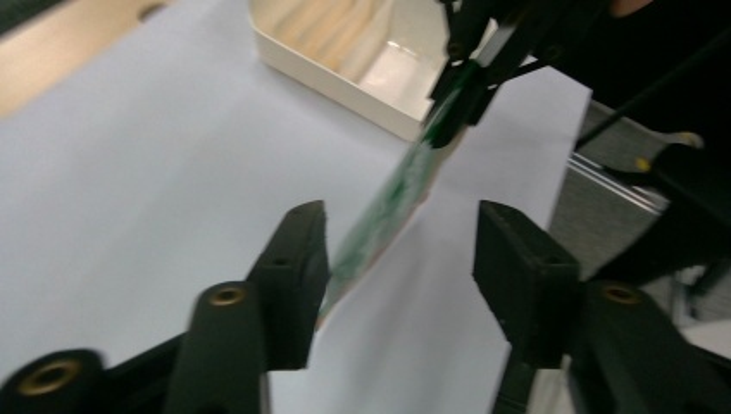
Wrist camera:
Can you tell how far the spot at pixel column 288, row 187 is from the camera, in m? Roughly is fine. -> 0.36
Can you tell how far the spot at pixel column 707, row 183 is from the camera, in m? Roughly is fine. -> 0.44
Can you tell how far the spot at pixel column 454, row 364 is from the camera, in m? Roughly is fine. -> 0.33
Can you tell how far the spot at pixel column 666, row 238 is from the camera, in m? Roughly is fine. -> 0.52
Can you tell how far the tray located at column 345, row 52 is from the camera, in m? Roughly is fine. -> 0.44
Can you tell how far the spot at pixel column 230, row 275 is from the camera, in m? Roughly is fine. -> 0.32
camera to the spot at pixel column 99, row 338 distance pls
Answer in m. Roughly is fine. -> 0.28
